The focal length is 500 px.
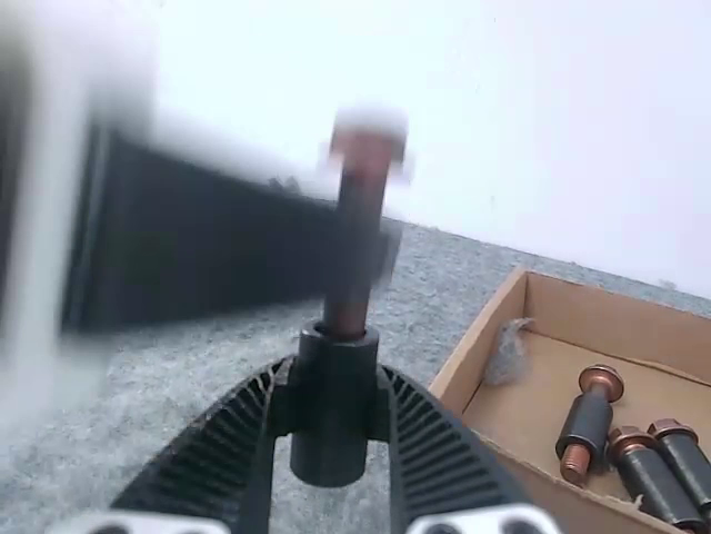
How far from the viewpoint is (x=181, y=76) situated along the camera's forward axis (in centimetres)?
59.2

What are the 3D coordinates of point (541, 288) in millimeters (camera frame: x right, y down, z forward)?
(119, 15, 315)

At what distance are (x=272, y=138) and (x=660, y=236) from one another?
1.267 feet

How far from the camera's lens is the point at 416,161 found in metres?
0.482

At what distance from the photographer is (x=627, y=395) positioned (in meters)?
0.271

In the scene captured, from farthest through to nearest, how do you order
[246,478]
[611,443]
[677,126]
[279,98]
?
[279,98]
[677,126]
[611,443]
[246,478]

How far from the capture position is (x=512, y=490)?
0.084 m

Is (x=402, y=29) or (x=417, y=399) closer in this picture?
(x=417, y=399)

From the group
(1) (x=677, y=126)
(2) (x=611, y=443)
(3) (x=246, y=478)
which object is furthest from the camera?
(1) (x=677, y=126)

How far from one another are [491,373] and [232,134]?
429mm

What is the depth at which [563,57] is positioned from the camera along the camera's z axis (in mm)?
388

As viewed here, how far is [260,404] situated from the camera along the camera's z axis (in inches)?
4.26

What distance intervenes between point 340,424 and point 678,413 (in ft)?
0.763

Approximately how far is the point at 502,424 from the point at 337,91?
1.189 feet

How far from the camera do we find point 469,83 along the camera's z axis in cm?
43.1

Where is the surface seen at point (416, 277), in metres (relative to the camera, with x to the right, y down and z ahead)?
(0.051, 0.010, 0.393)

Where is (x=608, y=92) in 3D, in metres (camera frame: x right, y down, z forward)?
(0.195, -0.130, 0.382)

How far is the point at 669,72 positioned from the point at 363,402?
1.211 ft

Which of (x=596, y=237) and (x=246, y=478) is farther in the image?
(x=596, y=237)

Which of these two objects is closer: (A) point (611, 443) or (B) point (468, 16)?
(A) point (611, 443)

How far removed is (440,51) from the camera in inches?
17.10

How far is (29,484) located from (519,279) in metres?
0.268

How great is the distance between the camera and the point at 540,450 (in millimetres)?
239
